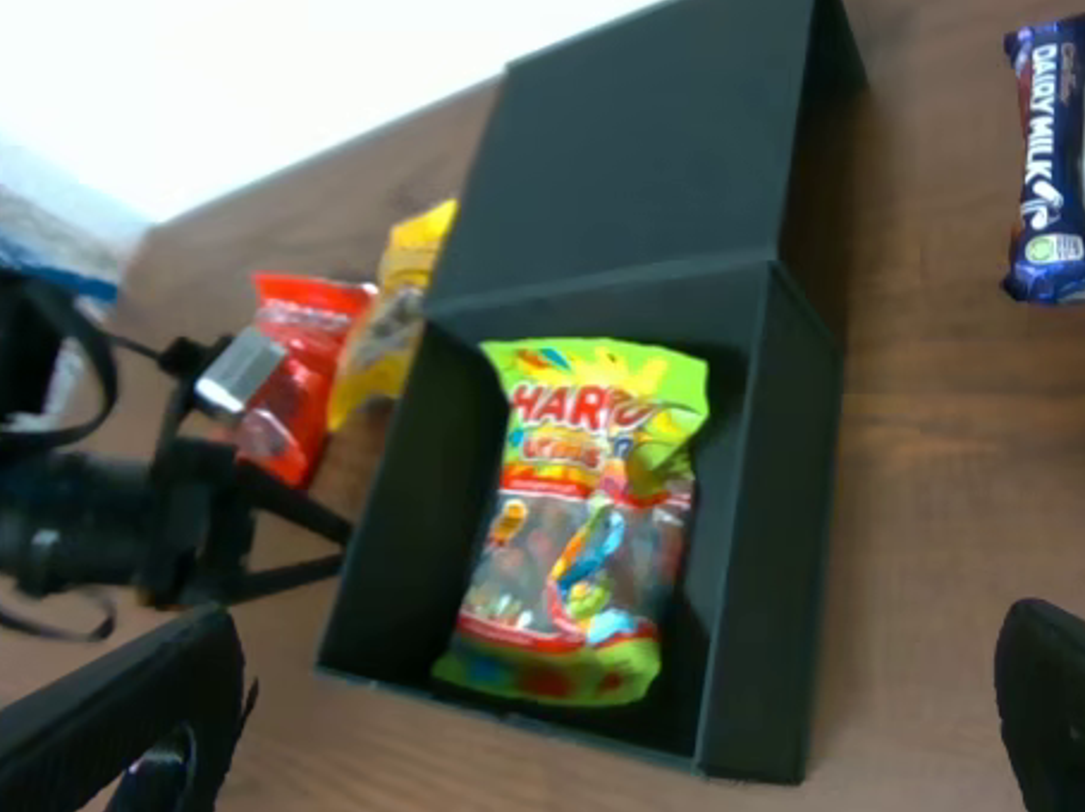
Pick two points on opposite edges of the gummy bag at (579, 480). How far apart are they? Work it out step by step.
True size: about 16.4 cm
Edge pixels: (545, 700), (601, 339)
Size in pixels = sqrt((601 - 545)^2 + (700 - 339)^2) = 365 px
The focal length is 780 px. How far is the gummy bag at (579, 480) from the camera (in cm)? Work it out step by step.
Depth = focal length * true size / size in pixels = 780 * 16.4 / 365 = 35.0 cm
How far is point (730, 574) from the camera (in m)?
0.248
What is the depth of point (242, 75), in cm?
72.8
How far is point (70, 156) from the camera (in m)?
0.899
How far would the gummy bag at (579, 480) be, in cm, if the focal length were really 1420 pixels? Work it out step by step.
Depth = focal length * true size / size in pixels = 1420 * 16.4 / 365 = 63.8 cm
